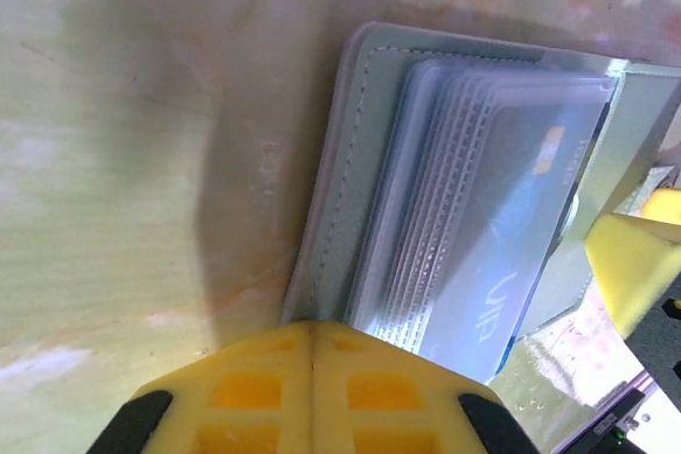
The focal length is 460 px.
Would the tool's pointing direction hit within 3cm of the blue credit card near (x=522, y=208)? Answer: No
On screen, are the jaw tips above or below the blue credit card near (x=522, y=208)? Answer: Below
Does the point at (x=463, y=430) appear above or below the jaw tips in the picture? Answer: Below
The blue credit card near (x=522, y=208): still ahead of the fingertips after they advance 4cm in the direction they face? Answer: No
